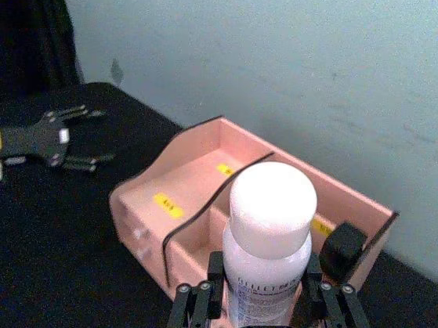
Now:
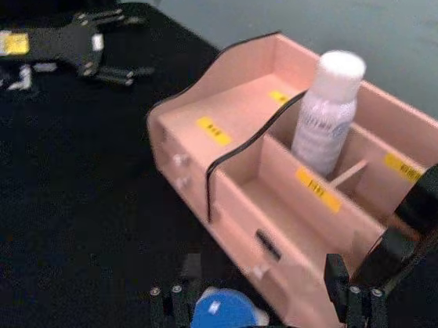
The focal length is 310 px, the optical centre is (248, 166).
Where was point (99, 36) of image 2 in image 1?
[65, 130]
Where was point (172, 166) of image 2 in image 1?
[133, 239]
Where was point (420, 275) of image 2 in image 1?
hidden
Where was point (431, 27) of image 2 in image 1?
[337, 109]
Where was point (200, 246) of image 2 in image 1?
[161, 308]
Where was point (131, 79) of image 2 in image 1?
[94, 165]
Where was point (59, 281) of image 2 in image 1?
out of view
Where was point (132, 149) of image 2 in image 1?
[96, 224]
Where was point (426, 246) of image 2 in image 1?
hidden
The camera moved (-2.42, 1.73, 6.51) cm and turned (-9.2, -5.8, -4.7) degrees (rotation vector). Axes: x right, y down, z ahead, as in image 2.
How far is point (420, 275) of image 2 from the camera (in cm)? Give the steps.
In image 1: hidden, so can't triangulate
Depth ≈ 31.7 cm
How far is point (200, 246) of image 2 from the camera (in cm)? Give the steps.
In image 1: (161, 308)
Lens distortion: small
Corrected for the turn = (161, 308) rotated by (9.2, 5.8, 4.7) degrees = (189, 243)
Shift in x = 189 - 200 = -11 px
Pixels from centre = 189 - 248 = -59 px
Depth = (focal length * move right - pixels from centre * move ahead) / shift = (310 * (-2.42) - (-59) * 6.51) / (-11) = (-750.2 - (-384.09)) / (-11) = -366.11 / (-11) = 33.3 cm
